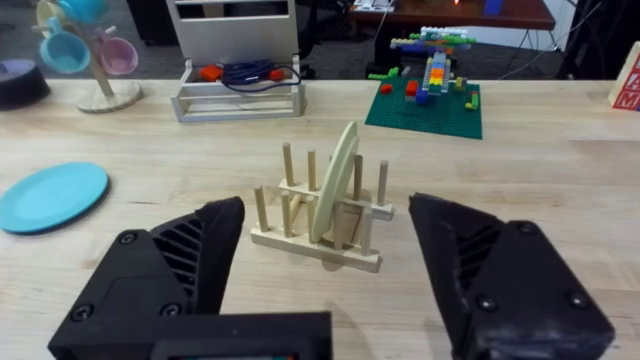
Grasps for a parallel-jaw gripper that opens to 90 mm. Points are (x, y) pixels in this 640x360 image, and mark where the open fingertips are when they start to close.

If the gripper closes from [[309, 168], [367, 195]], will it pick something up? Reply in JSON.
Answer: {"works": true}

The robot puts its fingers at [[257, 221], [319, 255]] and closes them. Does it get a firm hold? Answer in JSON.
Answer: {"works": false, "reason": "misses"}

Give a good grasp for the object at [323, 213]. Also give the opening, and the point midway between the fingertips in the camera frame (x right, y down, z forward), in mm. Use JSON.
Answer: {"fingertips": [[318, 180], [361, 171]], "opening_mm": 37, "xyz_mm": [13, 1, 300]}

